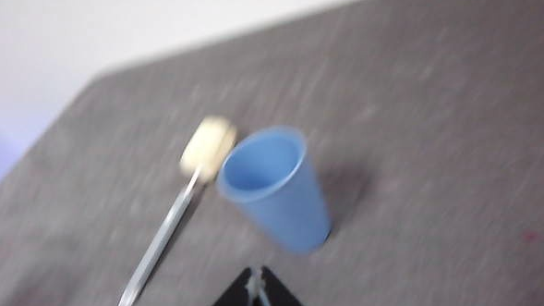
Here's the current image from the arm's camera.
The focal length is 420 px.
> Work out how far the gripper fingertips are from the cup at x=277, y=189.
19.5 cm
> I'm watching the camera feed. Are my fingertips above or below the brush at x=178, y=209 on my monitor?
below
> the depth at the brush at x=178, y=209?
51.8 cm
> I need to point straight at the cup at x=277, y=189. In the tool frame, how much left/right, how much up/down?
1.7 cm right, then 4.0 cm down
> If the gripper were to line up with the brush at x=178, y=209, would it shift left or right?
left
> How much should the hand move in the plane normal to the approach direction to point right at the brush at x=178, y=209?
9.6 cm left, then 12.9 cm down
